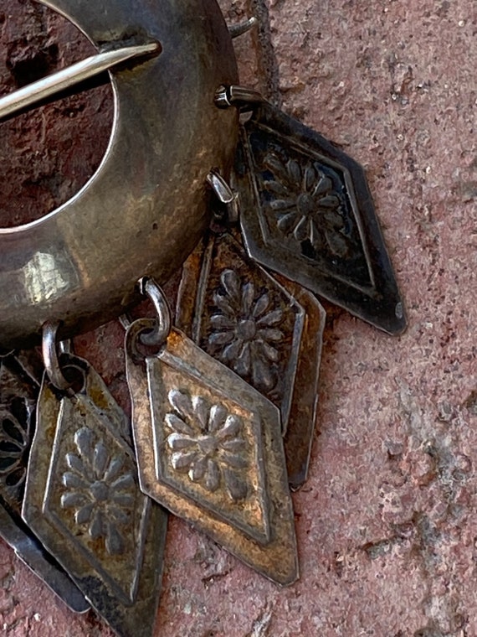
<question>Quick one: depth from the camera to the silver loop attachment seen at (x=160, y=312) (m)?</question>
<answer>around 0.147m</answer>
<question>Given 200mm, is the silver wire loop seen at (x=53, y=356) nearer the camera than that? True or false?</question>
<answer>true</answer>
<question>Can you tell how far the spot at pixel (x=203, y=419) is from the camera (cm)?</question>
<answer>around 14.9cm</answer>
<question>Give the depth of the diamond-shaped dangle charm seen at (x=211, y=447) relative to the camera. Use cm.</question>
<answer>around 14.9cm</answer>
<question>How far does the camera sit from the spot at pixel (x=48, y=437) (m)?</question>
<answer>around 0.147m</answer>
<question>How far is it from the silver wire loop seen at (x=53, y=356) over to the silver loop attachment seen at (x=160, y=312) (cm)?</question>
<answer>around 1.2cm</answer>
